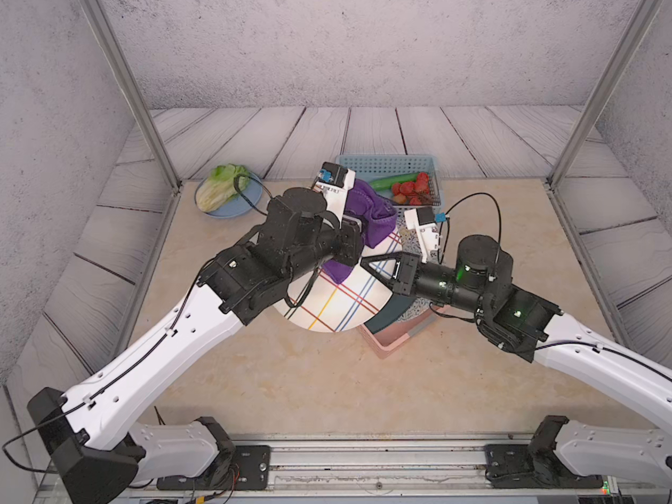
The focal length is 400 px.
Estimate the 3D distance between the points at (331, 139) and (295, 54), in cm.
26.9
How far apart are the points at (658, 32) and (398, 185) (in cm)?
67.6
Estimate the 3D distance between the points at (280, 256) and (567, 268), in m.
0.872
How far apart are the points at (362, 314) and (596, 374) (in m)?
0.321
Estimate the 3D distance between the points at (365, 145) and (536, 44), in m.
0.496
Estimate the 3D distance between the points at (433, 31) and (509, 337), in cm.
70.6
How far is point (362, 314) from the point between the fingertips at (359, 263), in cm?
8.3
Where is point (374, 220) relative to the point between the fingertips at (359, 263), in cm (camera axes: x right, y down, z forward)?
2.1, -7.3, -3.8
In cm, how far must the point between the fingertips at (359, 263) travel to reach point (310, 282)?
10.3
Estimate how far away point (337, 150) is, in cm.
119.2
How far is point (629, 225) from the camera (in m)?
0.961
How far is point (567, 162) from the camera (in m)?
1.189
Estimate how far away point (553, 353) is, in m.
0.499
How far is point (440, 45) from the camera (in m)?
0.950
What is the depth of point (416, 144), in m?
1.176
